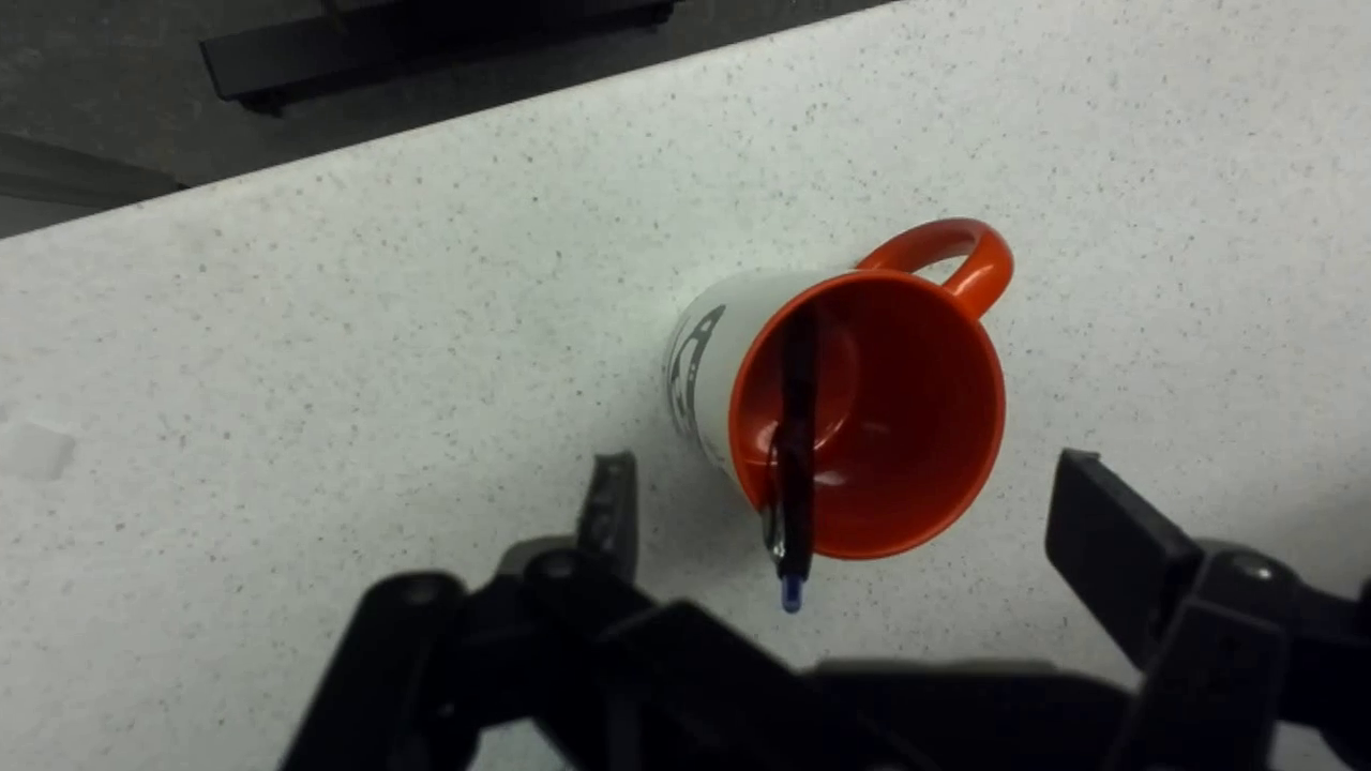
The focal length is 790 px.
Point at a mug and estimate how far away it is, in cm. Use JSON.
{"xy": [912, 378], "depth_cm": 27.4}
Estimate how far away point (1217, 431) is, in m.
0.363
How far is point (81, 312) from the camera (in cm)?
26.2
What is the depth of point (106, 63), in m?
1.042
